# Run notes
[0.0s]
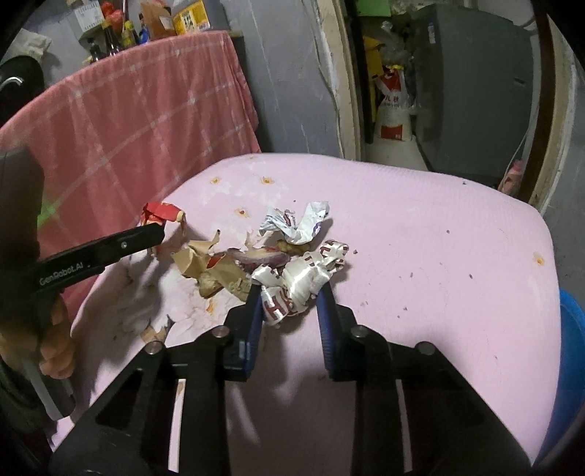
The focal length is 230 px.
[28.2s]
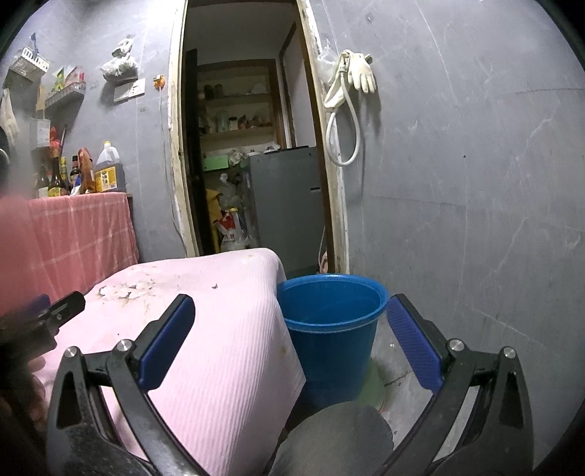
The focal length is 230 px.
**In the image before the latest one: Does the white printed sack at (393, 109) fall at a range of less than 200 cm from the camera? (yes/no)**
Yes.

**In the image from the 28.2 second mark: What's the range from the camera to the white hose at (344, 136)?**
96 cm.

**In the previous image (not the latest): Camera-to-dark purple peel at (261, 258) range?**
14 cm.

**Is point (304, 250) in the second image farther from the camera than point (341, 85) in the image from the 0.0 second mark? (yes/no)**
Yes.

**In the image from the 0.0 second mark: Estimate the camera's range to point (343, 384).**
9 cm.

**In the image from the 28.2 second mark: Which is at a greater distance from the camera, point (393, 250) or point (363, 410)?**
Point (393, 250).

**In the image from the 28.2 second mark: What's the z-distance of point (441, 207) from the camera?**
57 cm.

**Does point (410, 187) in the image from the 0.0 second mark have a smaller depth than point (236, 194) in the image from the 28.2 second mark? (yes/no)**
Yes.

